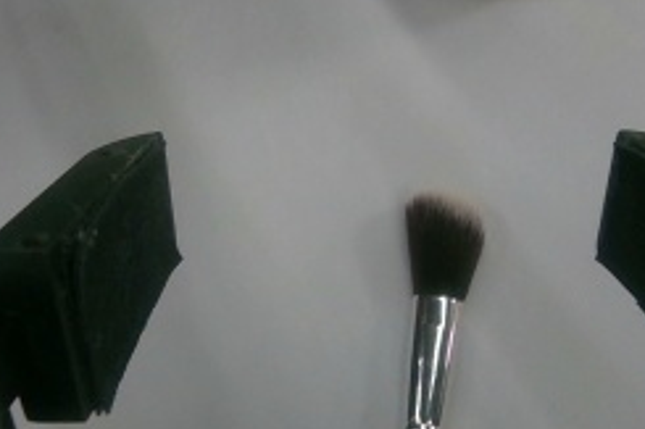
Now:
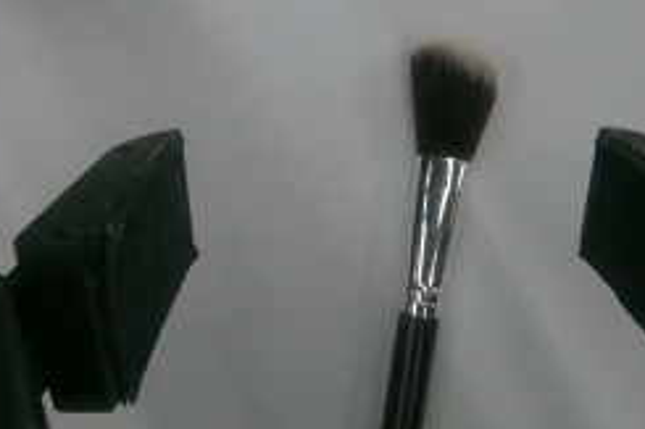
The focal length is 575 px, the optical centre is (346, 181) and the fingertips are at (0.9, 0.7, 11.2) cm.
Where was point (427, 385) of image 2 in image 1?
out of view
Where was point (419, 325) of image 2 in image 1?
out of view
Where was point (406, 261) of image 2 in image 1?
[405, 401]
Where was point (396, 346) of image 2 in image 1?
out of view
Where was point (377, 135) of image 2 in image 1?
[375, 278]
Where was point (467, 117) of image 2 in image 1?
[458, 257]
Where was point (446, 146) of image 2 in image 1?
[440, 284]
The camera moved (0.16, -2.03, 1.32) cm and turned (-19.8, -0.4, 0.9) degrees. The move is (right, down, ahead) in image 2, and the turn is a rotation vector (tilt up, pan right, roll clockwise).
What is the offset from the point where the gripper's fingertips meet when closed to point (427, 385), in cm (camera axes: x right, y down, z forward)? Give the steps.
In image 1: out of view, so can't triangulate
Depth ~ 16.3 cm
Right of the camera = (x - centre x) * depth / focal length = (427 - 346) * 16.3 / 575 = 2.3 cm
Down from the camera = (y - centre y) * depth / focal length = (385 - 181) * 16.3 / 575 = 5.8 cm
From the fingertips = (right, down, depth) - fingertips = (2.3, 5.8, 16.3) - (0.9, 0.7, 11.2) = (1.4, 5.1, 5.1) cm
Between the fingers? no
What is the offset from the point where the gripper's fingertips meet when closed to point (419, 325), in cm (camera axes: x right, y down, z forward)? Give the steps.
In image 1: out of view, so can't triangulate
Depth ~ 16.1 cm
Right of the camera = (x - centre x) * depth / focal length = (419 - 346) * 16.1 / 575 = 2.0 cm
Down from the camera = (y - centre y) * depth / focal length = (325 - 181) * 16.1 / 575 = 4.0 cm
From the fingertips = (right, down, depth) - fingertips = (2.0, 4.0, 16.1) - (0.9, 0.7, 11.2) = (1.1, 3.3, 4.9) cm
Between the fingers? no
